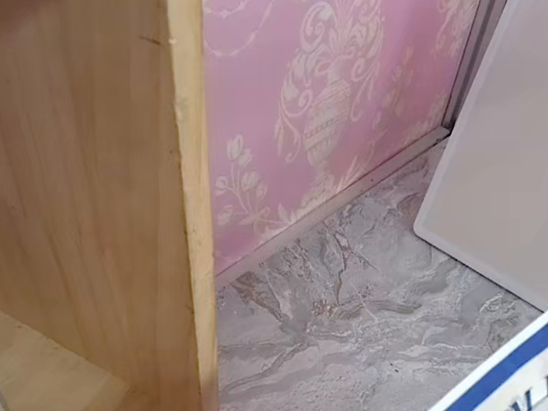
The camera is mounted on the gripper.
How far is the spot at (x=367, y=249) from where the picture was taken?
67.6 cm.
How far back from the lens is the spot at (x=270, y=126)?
60.0 cm.
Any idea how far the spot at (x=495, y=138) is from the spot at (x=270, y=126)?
24.8 cm.
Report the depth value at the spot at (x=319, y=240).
68.5 cm.
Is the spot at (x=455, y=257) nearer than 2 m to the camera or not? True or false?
True.
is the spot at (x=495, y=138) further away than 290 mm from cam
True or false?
True.
